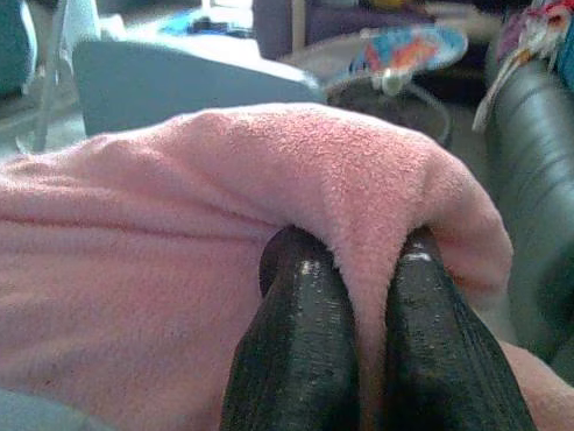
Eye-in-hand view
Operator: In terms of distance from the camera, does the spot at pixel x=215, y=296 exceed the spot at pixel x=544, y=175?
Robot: No.
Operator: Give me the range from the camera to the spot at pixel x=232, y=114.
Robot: Estimated at 10.9 centimetres.
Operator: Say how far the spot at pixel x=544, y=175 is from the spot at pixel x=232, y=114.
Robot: ~83.0 centimetres
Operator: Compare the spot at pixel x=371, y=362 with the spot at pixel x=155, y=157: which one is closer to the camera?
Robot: The spot at pixel x=371, y=362 is the nearer one.
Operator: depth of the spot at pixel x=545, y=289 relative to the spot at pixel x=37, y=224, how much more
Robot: The gap is 57.3 centimetres.
